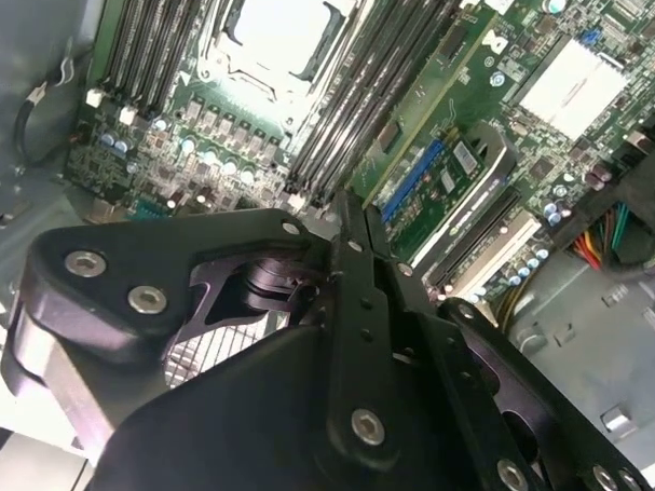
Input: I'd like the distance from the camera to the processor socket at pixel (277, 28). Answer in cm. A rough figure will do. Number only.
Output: 23
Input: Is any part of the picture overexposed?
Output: Yes, the shiny metal area near the top is washed out to white by glare.
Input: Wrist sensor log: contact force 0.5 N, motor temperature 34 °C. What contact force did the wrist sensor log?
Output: 0.5 N
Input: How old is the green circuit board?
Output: Can't tell from the photo.
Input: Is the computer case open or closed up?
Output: Open, with the board exposed.
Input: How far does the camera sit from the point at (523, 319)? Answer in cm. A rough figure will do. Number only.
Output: 31
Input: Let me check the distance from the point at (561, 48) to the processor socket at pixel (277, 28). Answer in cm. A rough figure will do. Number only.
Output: 15
